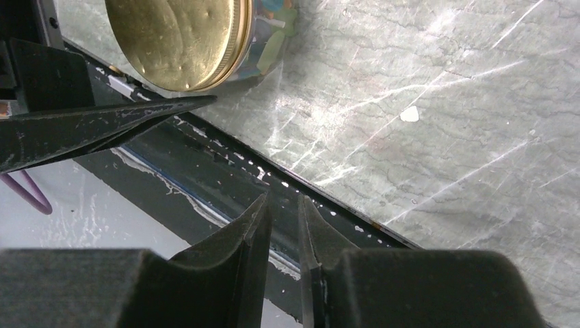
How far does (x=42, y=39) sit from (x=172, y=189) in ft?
0.473

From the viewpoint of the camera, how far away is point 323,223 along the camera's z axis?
4.10 inches

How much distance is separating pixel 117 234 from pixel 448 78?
360mm

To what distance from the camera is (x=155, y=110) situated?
161 millimetres

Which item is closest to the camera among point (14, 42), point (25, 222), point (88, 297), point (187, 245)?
point (88, 297)

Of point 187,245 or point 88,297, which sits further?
point 187,245

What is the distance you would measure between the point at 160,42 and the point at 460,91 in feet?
0.515

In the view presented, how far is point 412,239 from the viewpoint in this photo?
19.4cm

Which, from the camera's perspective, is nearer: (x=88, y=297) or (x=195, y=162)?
(x=88, y=297)

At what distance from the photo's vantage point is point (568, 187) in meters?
0.150

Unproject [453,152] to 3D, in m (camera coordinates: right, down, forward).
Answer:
(0.089, -0.006, 0.167)

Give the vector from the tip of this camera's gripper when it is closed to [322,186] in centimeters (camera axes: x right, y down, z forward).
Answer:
(2.5, -0.2, 6.0)

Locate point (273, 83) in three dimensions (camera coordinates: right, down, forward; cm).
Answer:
(-1.4, -5.3, 20.0)

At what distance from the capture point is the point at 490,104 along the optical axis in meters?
0.152

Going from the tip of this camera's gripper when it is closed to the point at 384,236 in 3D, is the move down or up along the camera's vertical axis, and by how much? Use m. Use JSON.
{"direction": "down", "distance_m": 0.032}

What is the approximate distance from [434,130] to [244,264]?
136 millimetres

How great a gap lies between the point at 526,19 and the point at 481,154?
6.7 cm

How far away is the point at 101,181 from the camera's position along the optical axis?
31.6 cm

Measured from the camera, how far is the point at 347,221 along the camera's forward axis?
0.209 m

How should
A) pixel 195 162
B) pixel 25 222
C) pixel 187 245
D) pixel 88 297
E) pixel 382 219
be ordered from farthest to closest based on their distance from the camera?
pixel 25 222
pixel 187 245
pixel 195 162
pixel 382 219
pixel 88 297

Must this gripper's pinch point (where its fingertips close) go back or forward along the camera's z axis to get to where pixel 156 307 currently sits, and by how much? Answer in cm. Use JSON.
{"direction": "back", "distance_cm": 11.1}

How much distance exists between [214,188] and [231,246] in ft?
0.587

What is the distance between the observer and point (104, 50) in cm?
25.9

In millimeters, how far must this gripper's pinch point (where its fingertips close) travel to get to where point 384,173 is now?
74

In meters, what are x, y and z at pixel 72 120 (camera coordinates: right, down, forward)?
(-0.103, -0.019, 0.135)

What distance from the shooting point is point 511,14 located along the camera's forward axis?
0.452 feet

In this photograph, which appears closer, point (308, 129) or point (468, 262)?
point (468, 262)
